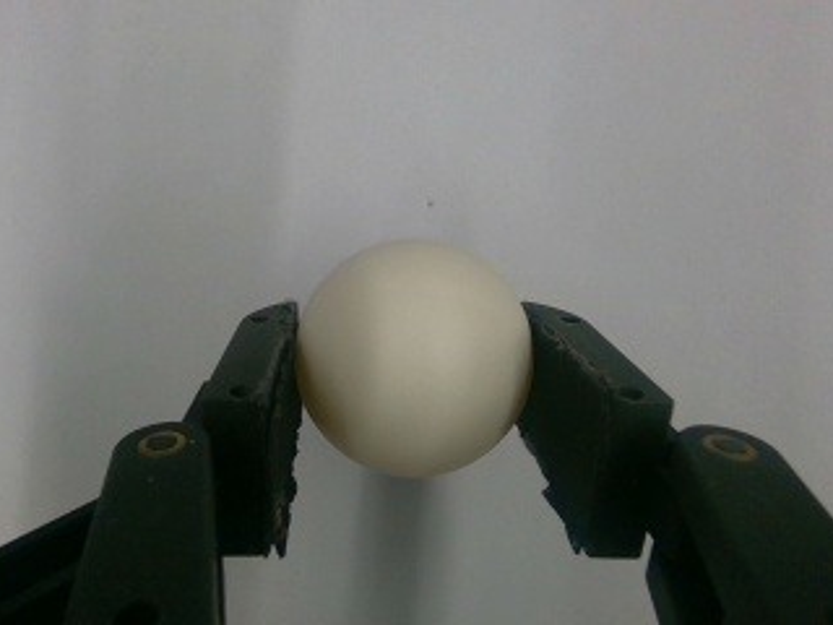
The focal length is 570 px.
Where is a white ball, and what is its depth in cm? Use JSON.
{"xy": [415, 339], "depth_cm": 7.4}
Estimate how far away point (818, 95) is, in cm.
14.1
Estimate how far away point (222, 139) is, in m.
0.156
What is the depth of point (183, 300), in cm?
15.5
